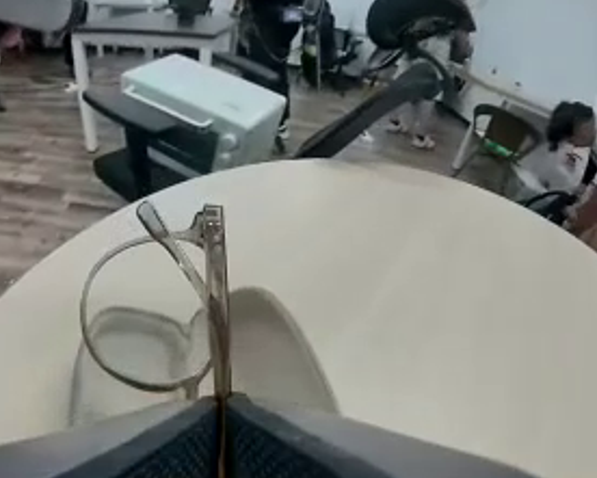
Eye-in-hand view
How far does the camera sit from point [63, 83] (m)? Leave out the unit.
2.301
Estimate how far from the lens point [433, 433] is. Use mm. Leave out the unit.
228
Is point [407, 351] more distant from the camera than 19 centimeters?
yes
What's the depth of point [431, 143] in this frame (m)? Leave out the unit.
2.855
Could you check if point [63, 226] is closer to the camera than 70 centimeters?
no
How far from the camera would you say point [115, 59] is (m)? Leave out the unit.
3.009
